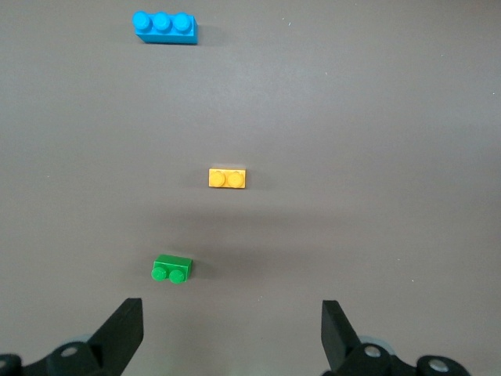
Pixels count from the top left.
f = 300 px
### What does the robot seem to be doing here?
Probably getting ready to pick up a toy brick

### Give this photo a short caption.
Toy bricks on a grey surface

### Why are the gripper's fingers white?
They aren't white; they're black.

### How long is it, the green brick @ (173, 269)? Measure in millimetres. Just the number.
67

